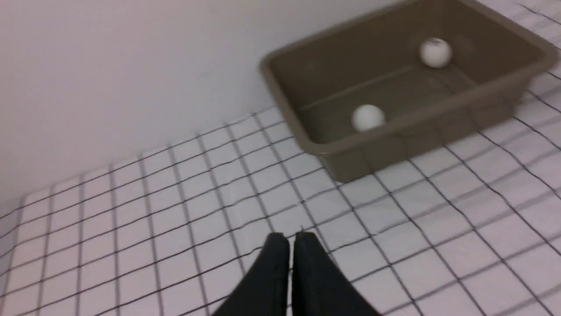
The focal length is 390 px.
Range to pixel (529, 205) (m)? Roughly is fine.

0.41 m

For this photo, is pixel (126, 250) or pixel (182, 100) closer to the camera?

pixel (126, 250)

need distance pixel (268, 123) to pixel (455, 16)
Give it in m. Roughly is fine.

0.31 m

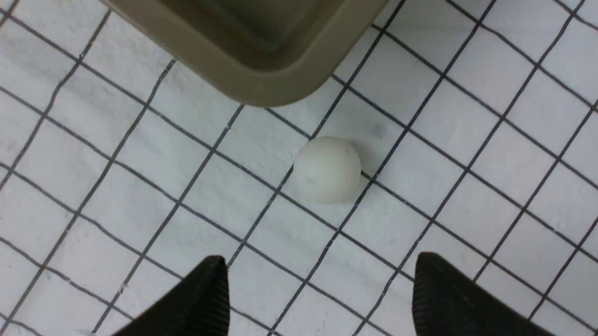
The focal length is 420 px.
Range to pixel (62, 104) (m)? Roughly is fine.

0.26 m

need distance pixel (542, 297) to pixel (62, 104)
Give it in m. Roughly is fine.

0.33 m

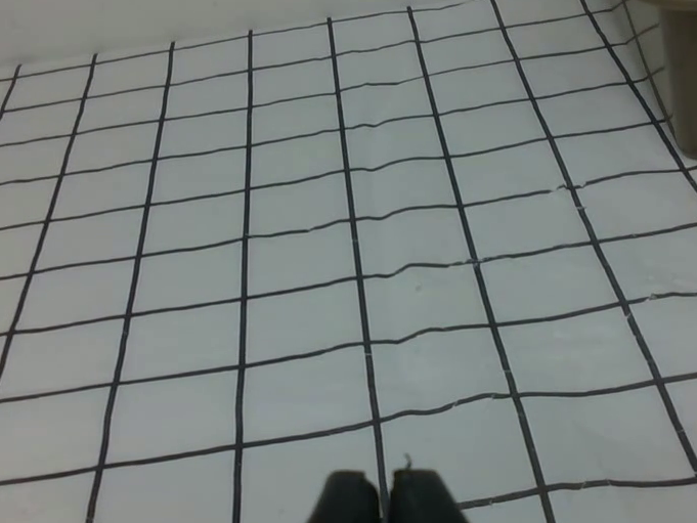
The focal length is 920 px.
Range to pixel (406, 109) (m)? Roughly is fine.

0.48 m

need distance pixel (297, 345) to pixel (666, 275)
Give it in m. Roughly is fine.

0.14 m

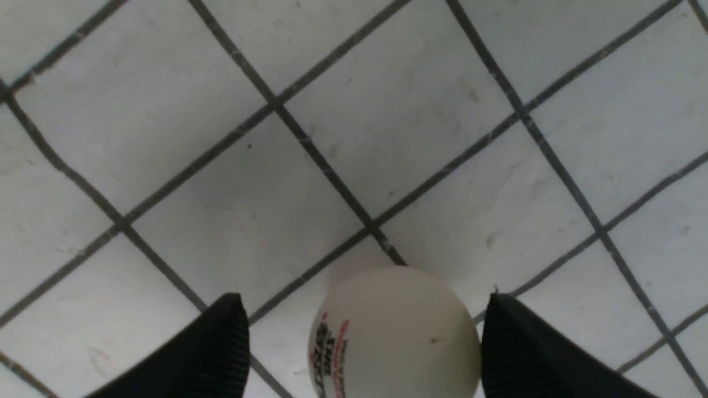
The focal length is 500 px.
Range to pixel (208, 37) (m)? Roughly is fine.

0.12 m

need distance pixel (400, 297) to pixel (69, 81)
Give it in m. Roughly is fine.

0.09 m

